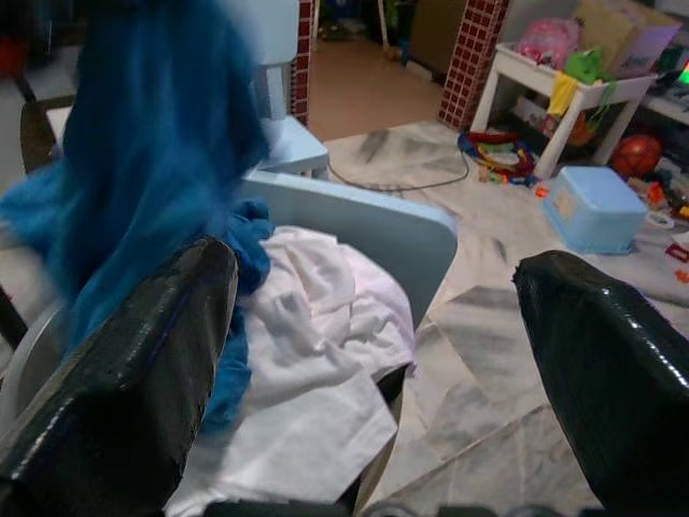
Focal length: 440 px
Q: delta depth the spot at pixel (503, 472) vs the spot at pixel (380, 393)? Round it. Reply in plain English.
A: The depth gap between the spot at pixel (380, 393) and the farther spot at pixel (503, 472) is 59 cm.
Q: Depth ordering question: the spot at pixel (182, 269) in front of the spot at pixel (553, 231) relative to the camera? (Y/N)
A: Y.
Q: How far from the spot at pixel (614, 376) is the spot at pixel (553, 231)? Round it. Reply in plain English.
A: The vector from the spot at pixel (553, 231) to the spot at pixel (614, 376) has a length of 165 cm.
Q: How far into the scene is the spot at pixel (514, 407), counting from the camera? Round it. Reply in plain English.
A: From the viewpoint of this photo, the spot at pixel (514, 407) is 107 cm away.
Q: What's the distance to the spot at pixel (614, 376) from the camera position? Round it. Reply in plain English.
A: From where the picture was taken, the spot at pixel (614, 376) is about 7 cm away.
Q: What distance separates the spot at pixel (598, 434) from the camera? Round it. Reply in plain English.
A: Relative to the camera, the spot at pixel (598, 434) sits at a depth of 7 cm.
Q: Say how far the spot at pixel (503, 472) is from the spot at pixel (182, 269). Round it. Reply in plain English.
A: The spot at pixel (503, 472) and the spot at pixel (182, 269) sit about 106 cm from each other.
